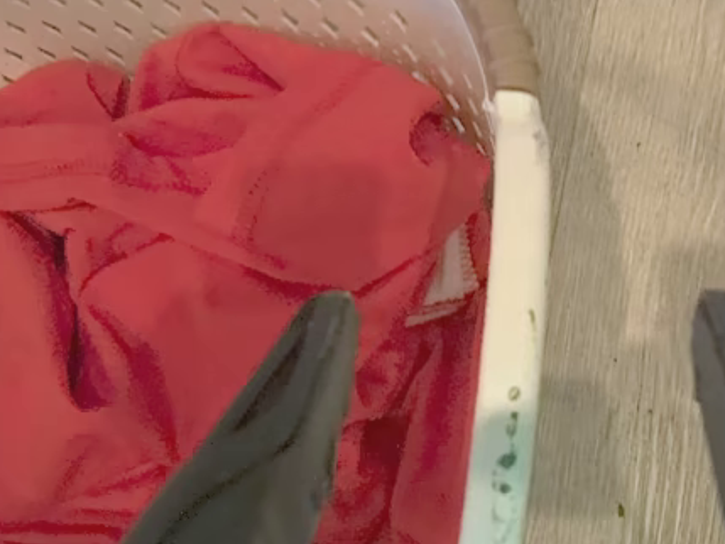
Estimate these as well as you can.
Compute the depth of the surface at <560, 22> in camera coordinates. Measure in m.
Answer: I'd say 0.310 meters.
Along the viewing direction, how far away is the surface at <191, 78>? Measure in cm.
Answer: The depth is 25.8 centimeters.
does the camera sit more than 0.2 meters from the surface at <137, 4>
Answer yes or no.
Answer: yes
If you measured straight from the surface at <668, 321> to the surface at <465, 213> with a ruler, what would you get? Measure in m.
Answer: 0.105 meters or so.
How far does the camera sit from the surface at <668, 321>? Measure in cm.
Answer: Maybe 28.8 centimeters.
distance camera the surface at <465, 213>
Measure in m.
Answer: About 0.229 meters.
